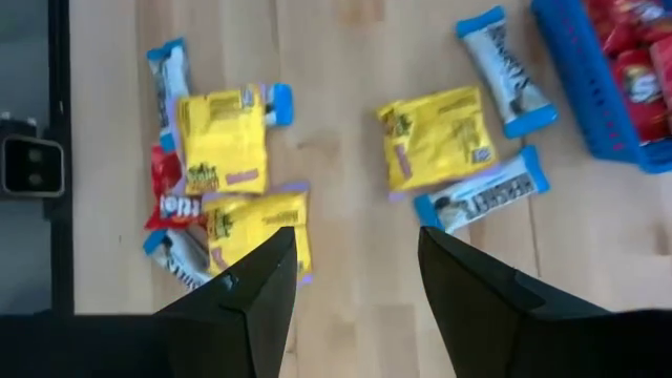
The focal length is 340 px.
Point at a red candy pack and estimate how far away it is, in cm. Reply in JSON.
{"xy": [635, 78], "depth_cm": 20.6}
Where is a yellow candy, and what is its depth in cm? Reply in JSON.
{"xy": [439, 148], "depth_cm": 23.2}
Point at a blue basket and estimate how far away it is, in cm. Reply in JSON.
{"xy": [565, 25], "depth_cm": 20.9}
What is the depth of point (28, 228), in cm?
28.8
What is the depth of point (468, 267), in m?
0.077
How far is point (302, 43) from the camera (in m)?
0.271
